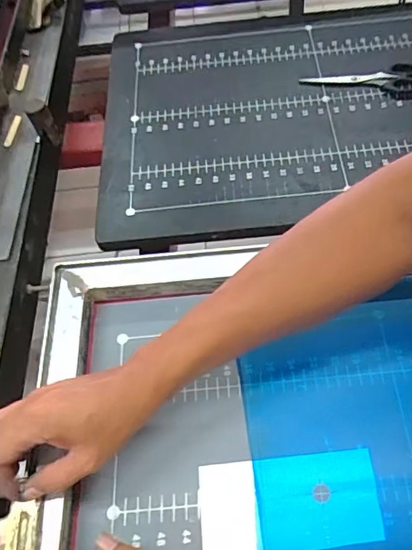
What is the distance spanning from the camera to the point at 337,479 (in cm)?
36.0

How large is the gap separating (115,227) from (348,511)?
37.5 cm

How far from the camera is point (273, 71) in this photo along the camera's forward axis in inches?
26.86

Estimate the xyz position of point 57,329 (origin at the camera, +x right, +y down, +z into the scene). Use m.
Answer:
(-0.138, 0.053, 0.451)

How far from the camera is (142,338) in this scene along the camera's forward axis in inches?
18.16

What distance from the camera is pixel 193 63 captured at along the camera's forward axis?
705 millimetres

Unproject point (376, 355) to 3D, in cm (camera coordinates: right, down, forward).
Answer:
(15.8, 7.4, 41.6)

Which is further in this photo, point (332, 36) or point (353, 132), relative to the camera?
point (332, 36)

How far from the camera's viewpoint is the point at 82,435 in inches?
13.14

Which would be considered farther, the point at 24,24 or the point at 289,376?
the point at 24,24

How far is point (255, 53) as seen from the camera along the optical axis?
2.316 feet

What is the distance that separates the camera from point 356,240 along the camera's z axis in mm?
326

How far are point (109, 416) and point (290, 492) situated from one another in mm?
158

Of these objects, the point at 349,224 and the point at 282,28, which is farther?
the point at 282,28

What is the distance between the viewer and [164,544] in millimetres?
351

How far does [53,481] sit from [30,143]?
1.498ft

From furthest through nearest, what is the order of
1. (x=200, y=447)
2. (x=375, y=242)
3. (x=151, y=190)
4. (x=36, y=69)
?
(x=36, y=69), (x=151, y=190), (x=200, y=447), (x=375, y=242)

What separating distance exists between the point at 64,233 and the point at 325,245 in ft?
5.342

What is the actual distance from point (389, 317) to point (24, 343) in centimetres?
35.3

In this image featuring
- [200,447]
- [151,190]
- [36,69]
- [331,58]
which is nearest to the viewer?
[200,447]

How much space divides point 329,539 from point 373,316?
0.665 ft

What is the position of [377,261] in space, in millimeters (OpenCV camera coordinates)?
(123, -10, 330)

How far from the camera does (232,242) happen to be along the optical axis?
1.766 feet
